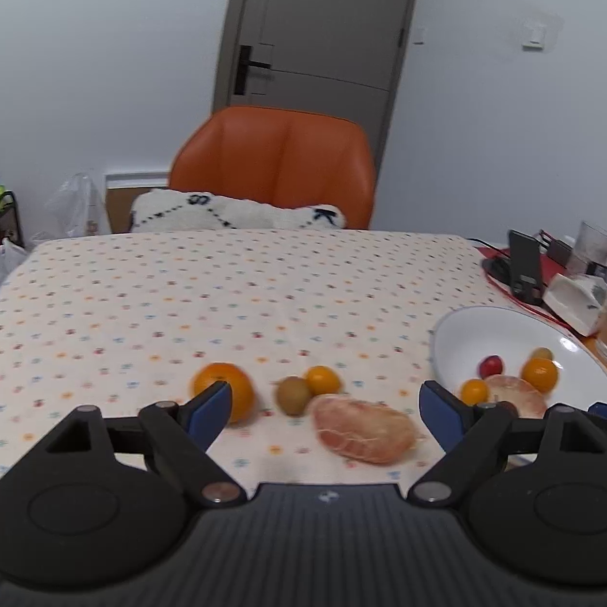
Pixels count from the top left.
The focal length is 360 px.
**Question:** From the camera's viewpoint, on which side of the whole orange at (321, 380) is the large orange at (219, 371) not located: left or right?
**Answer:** right

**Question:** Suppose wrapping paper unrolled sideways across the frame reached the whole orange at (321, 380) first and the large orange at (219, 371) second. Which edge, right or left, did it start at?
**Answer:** right

